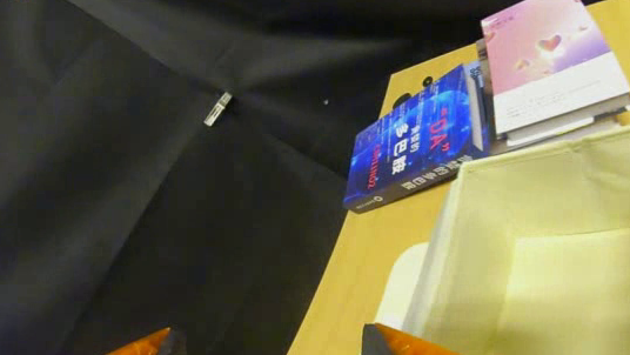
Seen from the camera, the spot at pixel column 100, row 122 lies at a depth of 82.4 cm.
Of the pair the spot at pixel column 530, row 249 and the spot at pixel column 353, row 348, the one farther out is the spot at pixel column 353, row 348.
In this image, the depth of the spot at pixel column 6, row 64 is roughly 70.0 cm.
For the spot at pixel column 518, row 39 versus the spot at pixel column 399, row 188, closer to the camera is the spot at pixel column 518, row 39.
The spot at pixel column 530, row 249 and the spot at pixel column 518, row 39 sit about 30.4 cm from each other.
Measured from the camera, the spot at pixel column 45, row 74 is 75.7 cm away.
